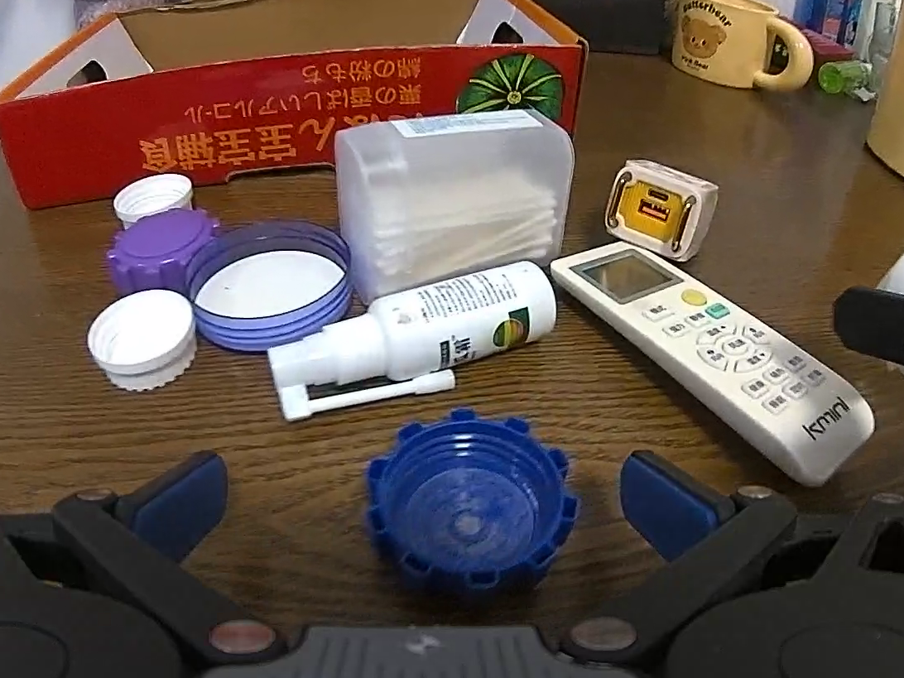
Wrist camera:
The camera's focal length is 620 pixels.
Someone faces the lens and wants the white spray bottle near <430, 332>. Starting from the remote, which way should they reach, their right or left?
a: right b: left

a

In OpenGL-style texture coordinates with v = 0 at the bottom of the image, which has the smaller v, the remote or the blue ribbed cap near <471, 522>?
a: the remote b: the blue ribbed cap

b

